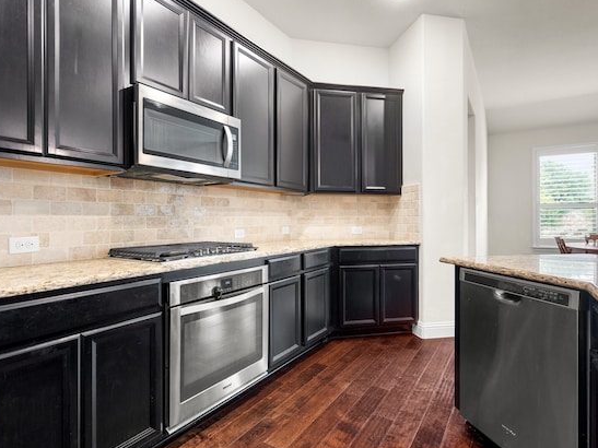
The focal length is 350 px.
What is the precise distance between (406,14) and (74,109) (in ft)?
9.99

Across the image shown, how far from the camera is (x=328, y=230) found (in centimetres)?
385

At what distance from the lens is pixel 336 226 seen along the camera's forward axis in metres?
3.86

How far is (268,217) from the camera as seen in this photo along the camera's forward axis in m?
3.44

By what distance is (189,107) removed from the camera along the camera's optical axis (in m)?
2.10

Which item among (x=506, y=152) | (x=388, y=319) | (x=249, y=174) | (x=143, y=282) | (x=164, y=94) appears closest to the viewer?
(x=143, y=282)

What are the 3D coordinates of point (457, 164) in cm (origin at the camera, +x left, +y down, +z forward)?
(-155, -59, 338)

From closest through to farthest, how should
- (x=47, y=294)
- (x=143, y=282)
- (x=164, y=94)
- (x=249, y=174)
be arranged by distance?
1. (x=47, y=294)
2. (x=143, y=282)
3. (x=164, y=94)
4. (x=249, y=174)

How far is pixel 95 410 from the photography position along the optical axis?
1428 mm

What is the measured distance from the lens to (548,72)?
4.53m

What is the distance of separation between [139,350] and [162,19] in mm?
1841

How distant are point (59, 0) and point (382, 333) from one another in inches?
134

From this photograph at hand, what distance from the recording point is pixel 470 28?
139 inches

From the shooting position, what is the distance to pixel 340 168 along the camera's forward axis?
351 centimetres

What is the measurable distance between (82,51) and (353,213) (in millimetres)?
2863

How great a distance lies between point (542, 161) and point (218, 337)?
7287mm

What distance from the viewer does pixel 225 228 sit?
2949 mm

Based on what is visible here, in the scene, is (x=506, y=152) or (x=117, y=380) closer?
(x=117, y=380)

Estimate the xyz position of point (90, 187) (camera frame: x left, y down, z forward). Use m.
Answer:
(1.21, -0.21, 2.01)

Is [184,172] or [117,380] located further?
[184,172]

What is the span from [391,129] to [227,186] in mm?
1877

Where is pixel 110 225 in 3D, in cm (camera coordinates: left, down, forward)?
(115, 1, 212)

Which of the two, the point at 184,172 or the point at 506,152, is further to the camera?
the point at 506,152
